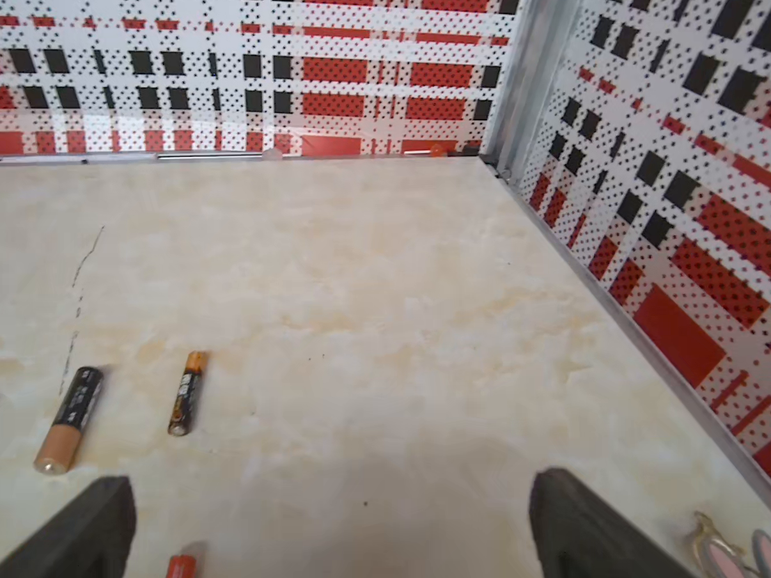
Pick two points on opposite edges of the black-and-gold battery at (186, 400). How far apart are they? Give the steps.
Actual span ~ 4.5 cm
Endpoints: (177, 435), (200, 351)
Span in pixels = sqrt((200 - 177)**2 + (435 - 351)**2) = 87 px
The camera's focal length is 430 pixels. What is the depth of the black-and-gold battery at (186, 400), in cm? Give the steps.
Depth = focal length * actual span / span in pixels = 430 * 4.5 / 87 = 22.2 cm
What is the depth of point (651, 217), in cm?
34.8
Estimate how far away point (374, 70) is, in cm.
46.7
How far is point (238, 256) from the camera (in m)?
0.328
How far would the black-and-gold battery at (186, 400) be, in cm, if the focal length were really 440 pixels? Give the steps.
Depth = focal length * actual span / span in pixels = 440 * 4.5 / 87 = 22.8 cm
